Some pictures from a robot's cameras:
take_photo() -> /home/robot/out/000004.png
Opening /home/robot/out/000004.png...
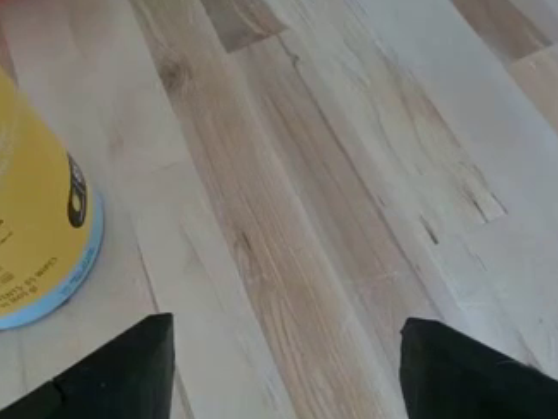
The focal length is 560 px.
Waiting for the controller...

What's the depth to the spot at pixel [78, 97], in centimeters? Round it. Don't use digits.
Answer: Thirty-four centimetres.
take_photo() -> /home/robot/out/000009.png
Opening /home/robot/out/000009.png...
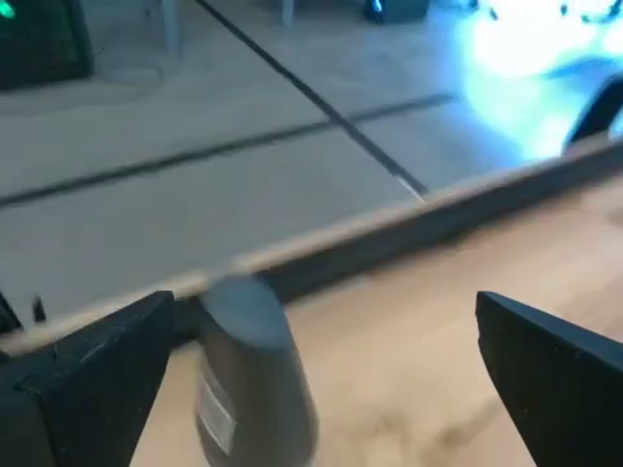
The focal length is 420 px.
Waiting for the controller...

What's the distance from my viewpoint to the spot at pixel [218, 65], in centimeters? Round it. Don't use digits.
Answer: Two hundred seventy centimetres.
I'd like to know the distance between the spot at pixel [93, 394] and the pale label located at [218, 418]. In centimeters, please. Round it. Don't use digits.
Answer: Five centimetres.
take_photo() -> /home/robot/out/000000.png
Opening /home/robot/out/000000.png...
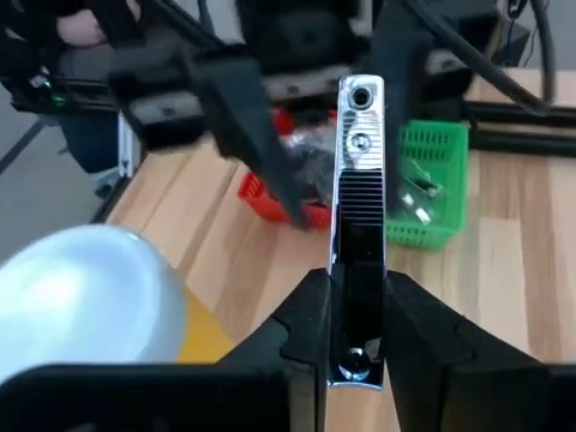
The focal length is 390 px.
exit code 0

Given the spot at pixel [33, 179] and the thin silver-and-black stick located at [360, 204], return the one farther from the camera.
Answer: The spot at pixel [33, 179].
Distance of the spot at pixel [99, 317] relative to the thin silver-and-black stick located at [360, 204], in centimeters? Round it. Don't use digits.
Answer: Fifteen centimetres.
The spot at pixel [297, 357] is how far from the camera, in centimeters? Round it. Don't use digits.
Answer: Six centimetres.
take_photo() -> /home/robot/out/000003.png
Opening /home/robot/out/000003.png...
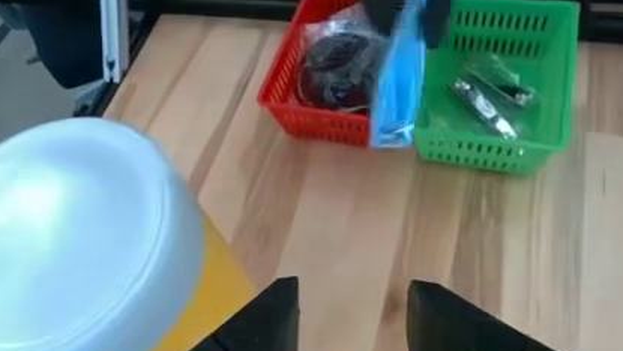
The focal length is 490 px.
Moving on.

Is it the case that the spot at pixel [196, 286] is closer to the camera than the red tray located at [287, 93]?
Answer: Yes.
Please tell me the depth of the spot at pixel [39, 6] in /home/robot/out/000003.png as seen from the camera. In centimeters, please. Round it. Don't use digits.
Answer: Sixty-five centimetres.
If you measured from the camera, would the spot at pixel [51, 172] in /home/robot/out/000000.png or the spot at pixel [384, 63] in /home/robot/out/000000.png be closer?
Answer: The spot at pixel [384, 63] in /home/robot/out/000000.png.
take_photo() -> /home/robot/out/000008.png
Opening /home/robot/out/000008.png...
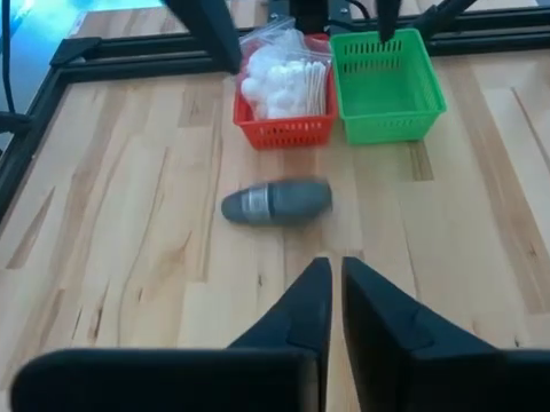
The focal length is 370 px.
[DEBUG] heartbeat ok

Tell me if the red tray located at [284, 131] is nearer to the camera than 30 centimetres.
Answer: No.
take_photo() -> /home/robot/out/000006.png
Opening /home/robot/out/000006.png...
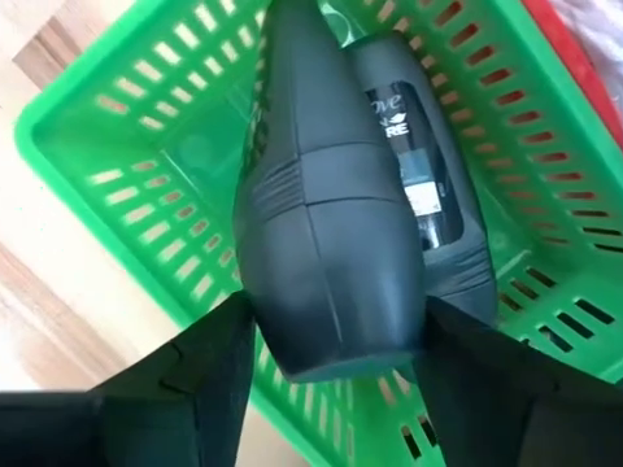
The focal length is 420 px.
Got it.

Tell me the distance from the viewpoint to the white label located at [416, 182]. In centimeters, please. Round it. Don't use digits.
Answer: Twelve centimetres.
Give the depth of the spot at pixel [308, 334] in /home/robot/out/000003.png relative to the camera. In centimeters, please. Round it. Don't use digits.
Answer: Thirty-five centimetres.
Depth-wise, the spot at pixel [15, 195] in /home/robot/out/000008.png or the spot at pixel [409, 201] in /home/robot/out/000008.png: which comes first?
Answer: The spot at pixel [409, 201] in /home/robot/out/000008.png.
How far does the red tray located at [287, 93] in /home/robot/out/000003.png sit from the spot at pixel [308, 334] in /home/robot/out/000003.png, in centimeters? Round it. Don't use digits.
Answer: Twenty-one centimetres.
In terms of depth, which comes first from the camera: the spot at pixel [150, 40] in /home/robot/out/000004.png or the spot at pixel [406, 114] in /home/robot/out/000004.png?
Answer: The spot at pixel [406, 114] in /home/robot/out/000004.png.
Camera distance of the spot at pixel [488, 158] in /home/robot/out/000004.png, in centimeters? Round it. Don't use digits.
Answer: Twenty-nine centimetres.
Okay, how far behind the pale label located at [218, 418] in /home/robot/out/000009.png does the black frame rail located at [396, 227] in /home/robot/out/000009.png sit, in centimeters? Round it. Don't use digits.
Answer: Seventeen centimetres.
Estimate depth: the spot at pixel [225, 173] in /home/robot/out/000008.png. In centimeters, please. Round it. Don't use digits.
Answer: Forty-four centimetres.
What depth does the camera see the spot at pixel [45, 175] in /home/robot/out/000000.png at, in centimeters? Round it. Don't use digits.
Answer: One hundred eighty-six centimetres.
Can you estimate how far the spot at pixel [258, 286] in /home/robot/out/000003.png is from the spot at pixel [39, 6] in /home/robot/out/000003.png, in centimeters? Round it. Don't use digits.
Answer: Fifty-one centimetres.
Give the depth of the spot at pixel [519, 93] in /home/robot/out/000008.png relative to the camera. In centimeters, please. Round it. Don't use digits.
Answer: Forty-five centimetres.
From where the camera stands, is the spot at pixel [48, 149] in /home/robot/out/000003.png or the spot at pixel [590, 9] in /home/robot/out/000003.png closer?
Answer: The spot at pixel [48, 149] in /home/robot/out/000003.png.
